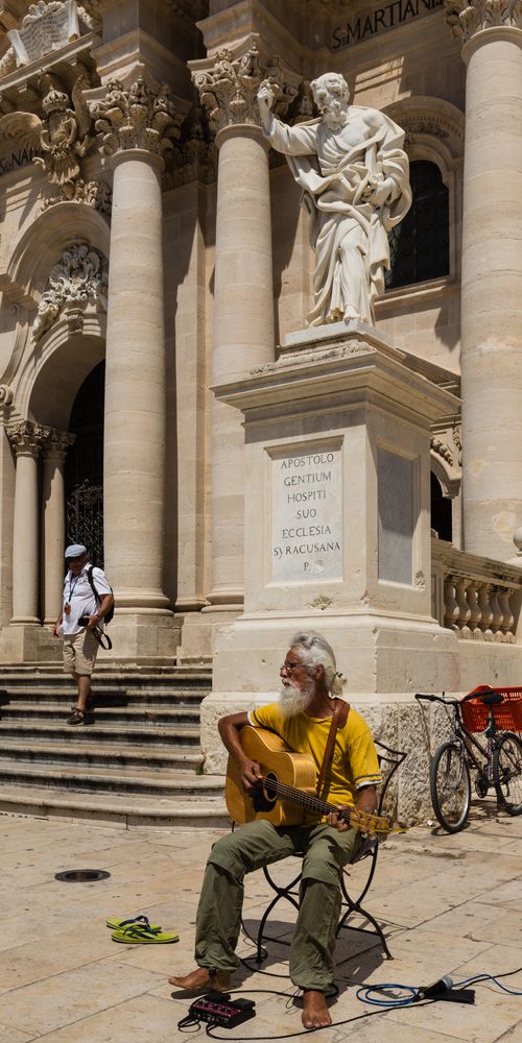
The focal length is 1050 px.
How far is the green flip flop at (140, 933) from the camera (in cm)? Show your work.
Opposite edges: (110, 934), (178, 935)
Real span ~ 30.6 cm
Apparent span = sqrt((178 - 110)**2 + (935 - 934)**2) = 68 px
Distance = focal length * real span / apparent span = 1050 * 30.6 / 68 = 472.5 cm
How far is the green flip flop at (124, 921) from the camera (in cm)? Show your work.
Opposite edges: (106, 926), (161, 926)
Real span ~ 25.4 cm
Apparent span = 161 - 106 = 55 px
Distance = focal length * real span / apparent span = 1050 * 25.4 / 55 = 484.9 cm
